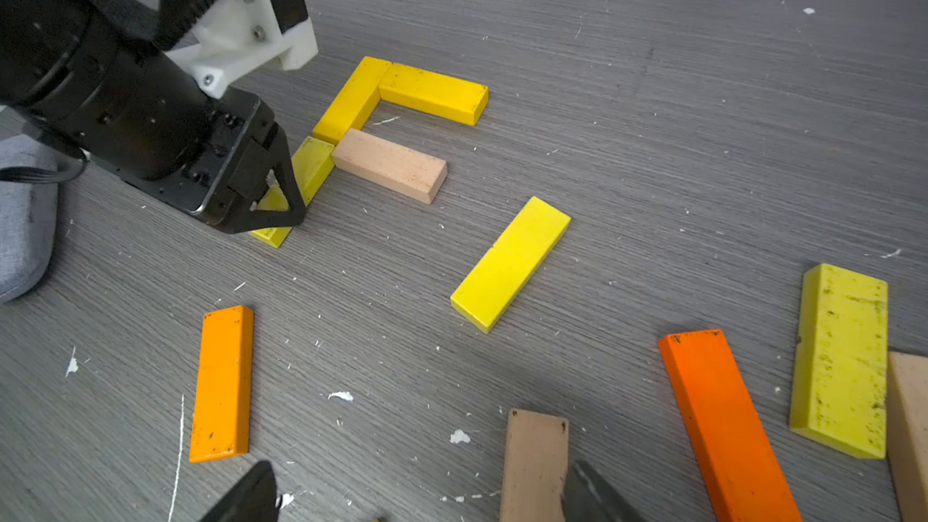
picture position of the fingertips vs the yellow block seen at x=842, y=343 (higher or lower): lower
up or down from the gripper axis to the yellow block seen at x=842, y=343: down
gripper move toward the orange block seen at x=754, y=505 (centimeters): right by 14.6 / down by 7.5 / forward by 4.2
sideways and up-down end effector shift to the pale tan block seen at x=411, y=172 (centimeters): left by 1.5 / up by 2.5
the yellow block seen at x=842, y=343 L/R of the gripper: right
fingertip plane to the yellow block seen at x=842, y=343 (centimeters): 8.9
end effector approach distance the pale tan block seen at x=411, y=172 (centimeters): 21.1
